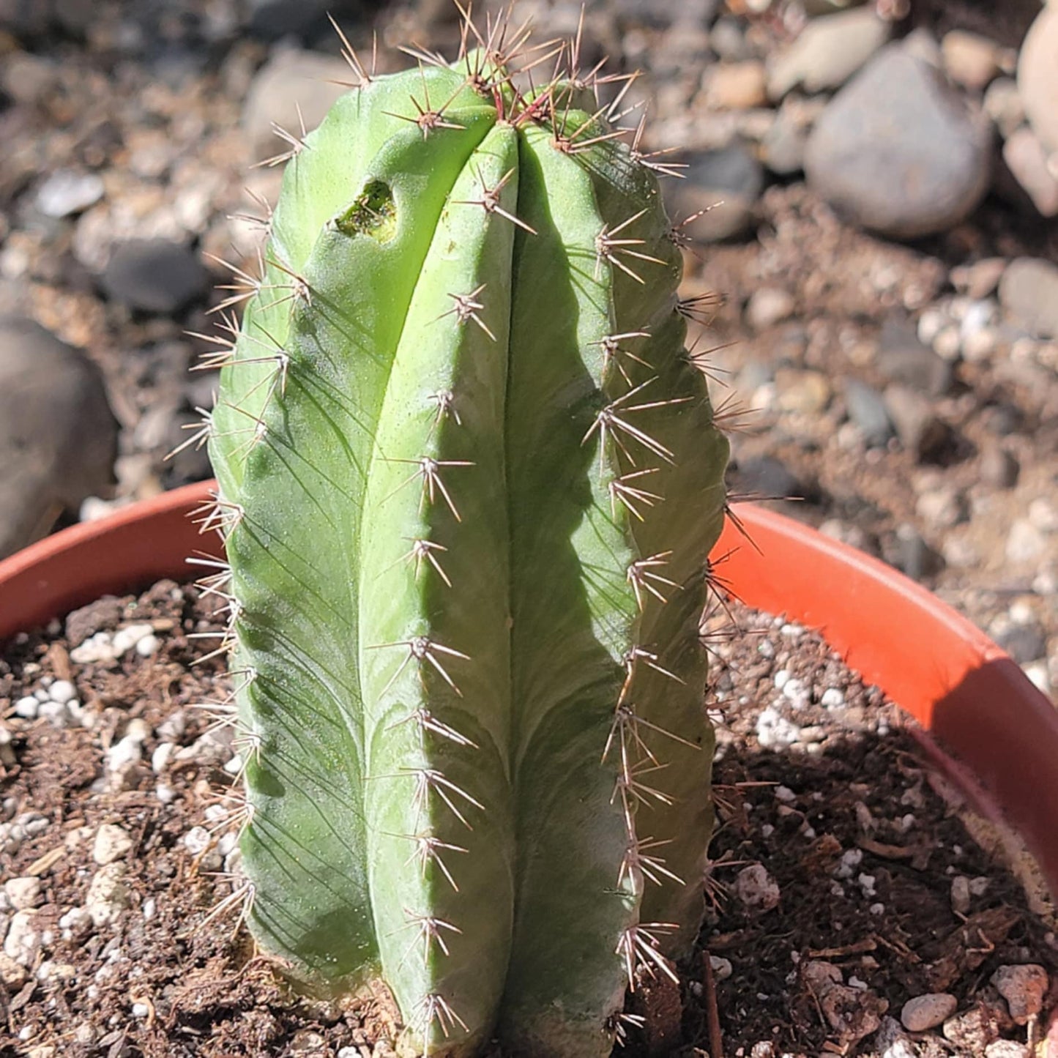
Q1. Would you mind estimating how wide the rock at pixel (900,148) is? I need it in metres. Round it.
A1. About 0.05m.

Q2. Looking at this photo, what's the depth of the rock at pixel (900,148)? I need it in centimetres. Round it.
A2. It's roughly 54cm from the lens.

